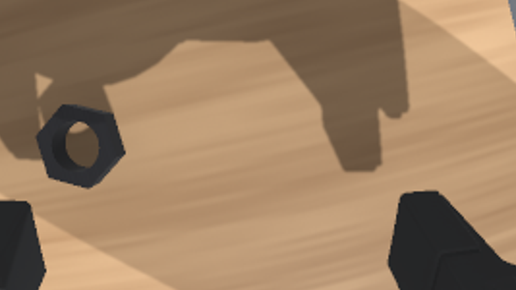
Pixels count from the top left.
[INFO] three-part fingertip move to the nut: Left: 0.040 m, then up: 0.006 m, then forward: 0.028 m.
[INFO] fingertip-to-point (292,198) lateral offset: Right: 0.020 m.
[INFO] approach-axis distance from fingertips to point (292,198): 0.025 m.
